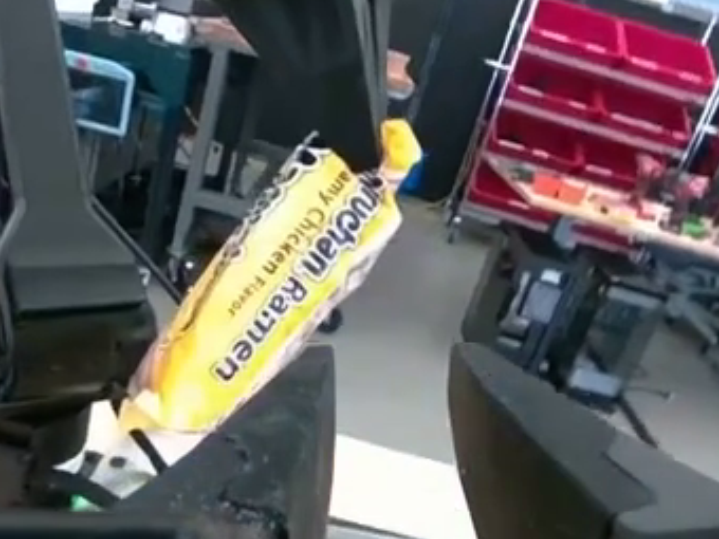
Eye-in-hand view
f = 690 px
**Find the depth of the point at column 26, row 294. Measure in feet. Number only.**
0.9

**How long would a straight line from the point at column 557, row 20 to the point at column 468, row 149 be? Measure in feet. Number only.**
2.9

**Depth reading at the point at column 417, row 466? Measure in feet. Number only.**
1.8

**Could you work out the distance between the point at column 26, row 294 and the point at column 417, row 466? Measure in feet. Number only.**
1.1

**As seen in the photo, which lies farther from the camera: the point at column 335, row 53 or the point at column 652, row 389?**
point at column 652, row 389

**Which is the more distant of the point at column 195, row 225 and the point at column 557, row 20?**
point at column 557, row 20

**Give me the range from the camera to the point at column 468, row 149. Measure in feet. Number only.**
14.1

